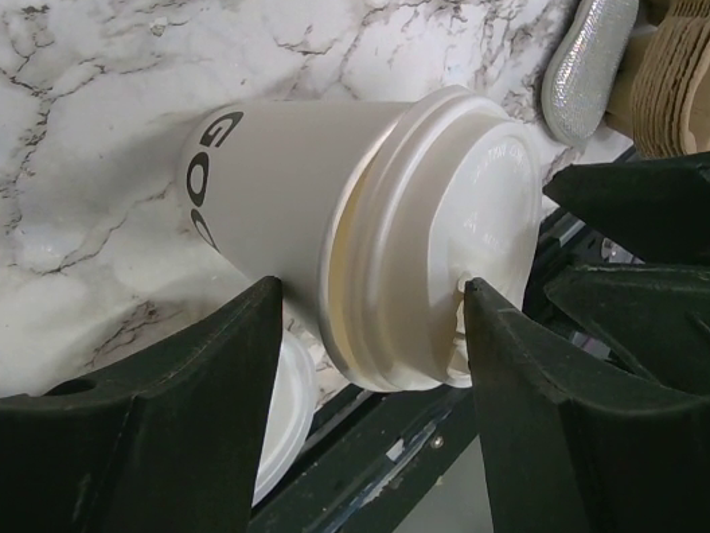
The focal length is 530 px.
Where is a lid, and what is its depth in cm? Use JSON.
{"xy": [447, 213], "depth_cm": 12.9}
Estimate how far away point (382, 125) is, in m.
0.133
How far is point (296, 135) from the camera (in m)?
0.154
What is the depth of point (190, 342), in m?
0.096
